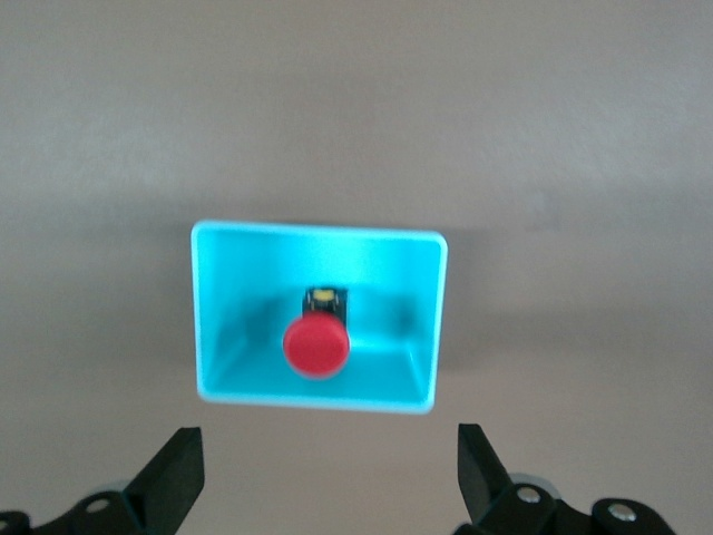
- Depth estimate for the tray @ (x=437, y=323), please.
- 9.9in
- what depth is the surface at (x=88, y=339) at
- 13.0in
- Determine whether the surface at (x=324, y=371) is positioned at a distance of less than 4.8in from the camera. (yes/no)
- no
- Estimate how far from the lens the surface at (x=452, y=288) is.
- 12.5in
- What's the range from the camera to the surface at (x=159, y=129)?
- 11.7in
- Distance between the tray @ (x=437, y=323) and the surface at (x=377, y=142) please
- 5.2in
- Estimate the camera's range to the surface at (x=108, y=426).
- 13.7in
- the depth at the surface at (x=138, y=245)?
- 12.4in
